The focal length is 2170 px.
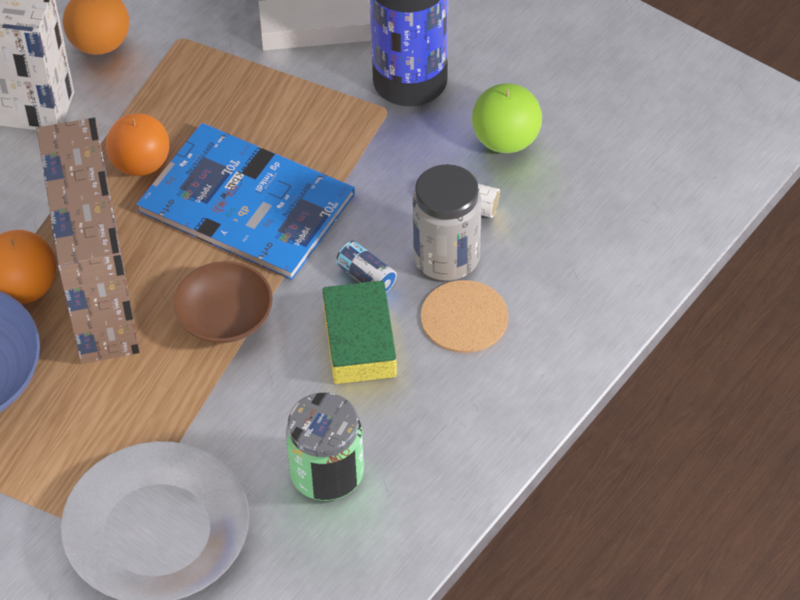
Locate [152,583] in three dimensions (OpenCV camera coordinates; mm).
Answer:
(-244, 279, 2142)

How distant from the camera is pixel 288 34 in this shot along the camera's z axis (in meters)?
2.56

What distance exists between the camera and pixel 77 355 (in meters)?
2.32

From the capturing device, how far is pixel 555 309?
2.35 metres

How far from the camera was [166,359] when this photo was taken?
7.590 ft

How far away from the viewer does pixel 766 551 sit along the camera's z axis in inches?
117.20

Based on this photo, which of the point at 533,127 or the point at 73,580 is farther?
the point at 533,127

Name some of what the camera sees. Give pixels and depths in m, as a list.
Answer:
- box (87, 241): 2.191 m
- bowl (223, 301): 2.353 m

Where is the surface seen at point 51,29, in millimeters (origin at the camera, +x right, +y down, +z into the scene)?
(-389, -302, 2425)

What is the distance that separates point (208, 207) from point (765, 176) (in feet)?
2.06

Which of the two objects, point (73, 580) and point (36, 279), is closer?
point (73, 580)

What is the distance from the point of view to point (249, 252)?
7.813 ft

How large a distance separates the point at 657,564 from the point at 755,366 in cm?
36.8

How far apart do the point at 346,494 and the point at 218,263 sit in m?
0.32

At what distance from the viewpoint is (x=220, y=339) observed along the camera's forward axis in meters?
2.29

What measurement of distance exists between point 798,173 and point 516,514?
0.76 m

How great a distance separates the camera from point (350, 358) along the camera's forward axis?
2.27m
